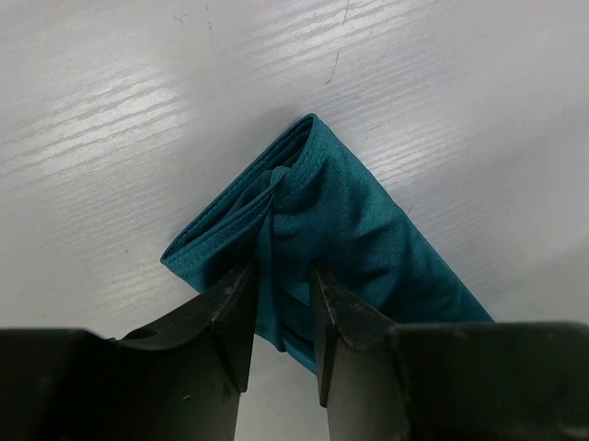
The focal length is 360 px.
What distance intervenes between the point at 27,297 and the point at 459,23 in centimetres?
21.2

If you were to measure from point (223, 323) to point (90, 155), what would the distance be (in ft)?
0.310

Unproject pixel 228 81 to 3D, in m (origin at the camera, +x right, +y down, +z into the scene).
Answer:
(-0.026, -0.055, 0.136)

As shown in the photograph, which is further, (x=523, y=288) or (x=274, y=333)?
(x=523, y=288)

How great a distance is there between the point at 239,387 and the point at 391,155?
0.369ft

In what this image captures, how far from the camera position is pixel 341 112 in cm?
14.9

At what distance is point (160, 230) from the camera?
15.0cm

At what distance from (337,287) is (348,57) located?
0.301 feet

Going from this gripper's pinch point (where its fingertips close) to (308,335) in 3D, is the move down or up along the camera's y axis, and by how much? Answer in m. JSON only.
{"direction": "down", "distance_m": 0.034}

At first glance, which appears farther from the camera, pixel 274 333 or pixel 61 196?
pixel 274 333

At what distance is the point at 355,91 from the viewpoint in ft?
0.481

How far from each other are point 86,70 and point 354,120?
0.335 ft

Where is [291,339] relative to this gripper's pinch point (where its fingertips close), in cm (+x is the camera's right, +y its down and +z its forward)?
(0.3, 3.6, 1.4)

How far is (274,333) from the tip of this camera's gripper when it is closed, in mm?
34

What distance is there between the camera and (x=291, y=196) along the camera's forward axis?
0.136 meters

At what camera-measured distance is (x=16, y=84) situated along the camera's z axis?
0.122 metres

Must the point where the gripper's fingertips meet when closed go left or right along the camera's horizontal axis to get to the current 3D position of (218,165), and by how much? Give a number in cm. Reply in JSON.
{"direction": "left", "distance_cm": 2.6}

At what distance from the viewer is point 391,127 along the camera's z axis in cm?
15.5

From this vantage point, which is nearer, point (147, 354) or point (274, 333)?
point (147, 354)

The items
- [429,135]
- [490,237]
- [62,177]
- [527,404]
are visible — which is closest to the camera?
[527,404]

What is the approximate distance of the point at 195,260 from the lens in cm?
13.8

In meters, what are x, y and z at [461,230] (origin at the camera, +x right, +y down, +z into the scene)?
(0.083, 0.002, 0.182)

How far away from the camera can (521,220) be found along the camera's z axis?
18.7 centimetres

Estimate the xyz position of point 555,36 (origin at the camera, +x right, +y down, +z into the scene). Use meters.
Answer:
(0.113, -0.083, 0.156)

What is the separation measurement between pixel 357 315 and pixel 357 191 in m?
0.067

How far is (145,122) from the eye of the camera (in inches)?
5.30

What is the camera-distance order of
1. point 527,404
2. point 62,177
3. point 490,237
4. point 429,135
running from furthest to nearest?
1. point 490,237
2. point 429,135
3. point 62,177
4. point 527,404
